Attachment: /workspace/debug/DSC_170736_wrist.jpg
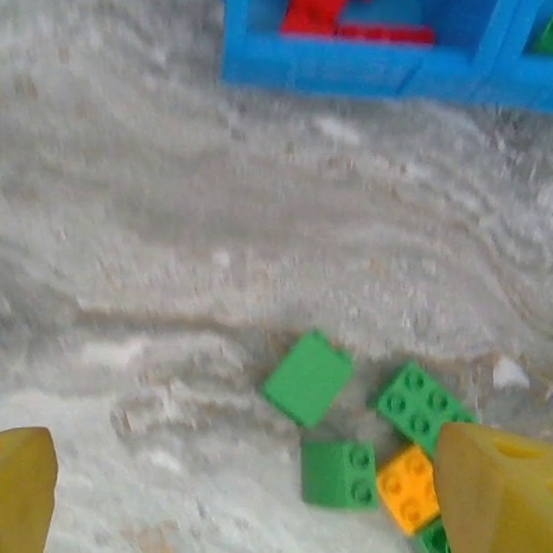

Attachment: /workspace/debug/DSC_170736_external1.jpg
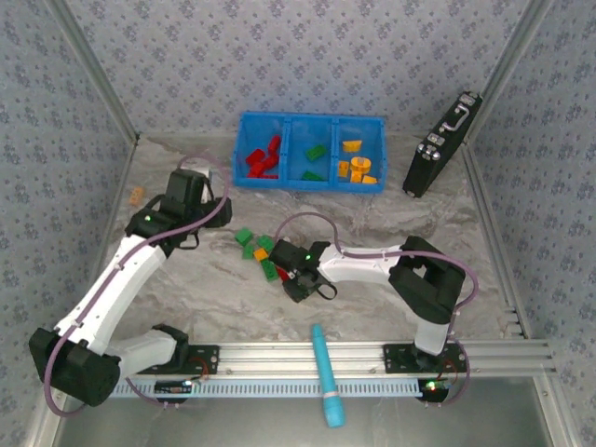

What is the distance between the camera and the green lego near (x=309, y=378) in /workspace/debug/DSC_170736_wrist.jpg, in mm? The green lego near (x=309, y=378) in /workspace/debug/DSC_170736_wrist.jpg sits about 275 mm away.
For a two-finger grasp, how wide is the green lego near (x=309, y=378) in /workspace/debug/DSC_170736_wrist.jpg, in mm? I'd put it at 33 mm.
